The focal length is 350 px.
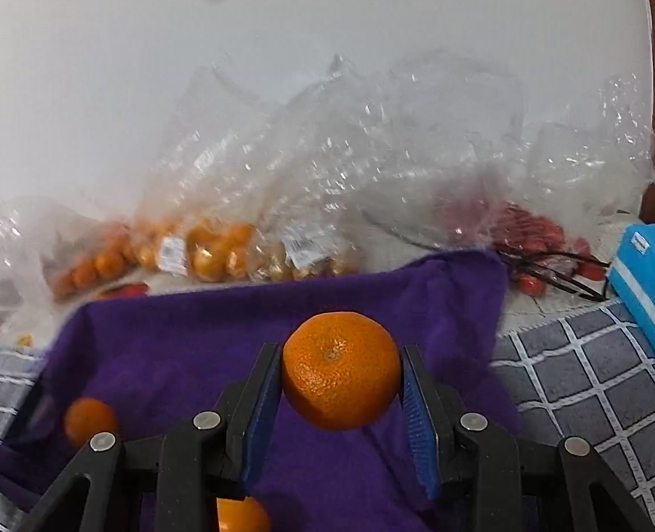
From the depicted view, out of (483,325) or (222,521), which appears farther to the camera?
(483,325)

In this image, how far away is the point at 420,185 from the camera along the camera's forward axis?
254 mm

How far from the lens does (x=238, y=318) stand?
11.02 inches

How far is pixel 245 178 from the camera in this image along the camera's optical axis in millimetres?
353

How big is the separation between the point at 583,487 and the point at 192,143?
388 millimetres

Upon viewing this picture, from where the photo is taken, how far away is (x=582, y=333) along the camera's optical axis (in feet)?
0.66

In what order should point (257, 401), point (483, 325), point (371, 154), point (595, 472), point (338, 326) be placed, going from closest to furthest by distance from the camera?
point (595, 472)
point (257, 401)
point (338, 326)
point (483, 325)
point (371, 154)

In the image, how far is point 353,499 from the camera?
0.506 feet

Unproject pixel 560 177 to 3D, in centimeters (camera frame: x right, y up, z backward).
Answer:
(23.4, 8.9, -29.3)

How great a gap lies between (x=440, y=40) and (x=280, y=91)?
0.612 ft

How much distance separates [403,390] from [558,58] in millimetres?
421

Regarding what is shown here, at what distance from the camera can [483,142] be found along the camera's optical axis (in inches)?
8.48

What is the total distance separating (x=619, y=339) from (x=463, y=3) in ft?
1.17

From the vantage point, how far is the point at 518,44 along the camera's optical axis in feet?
0.98

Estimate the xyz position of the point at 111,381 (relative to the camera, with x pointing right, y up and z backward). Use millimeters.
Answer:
(-183, -97, -248)

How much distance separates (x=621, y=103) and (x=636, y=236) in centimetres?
16.3

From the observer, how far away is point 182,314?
11.17 inches

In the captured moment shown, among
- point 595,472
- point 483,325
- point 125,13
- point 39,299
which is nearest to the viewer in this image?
point 595,472

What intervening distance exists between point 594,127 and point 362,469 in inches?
14.48

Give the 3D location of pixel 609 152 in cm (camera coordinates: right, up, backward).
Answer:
(28.3, 11.5, -26.0)

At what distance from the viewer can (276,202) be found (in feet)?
1.10

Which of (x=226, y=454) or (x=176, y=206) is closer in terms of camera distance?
(x=226, y=454)

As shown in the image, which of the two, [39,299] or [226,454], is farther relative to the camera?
[39,299]
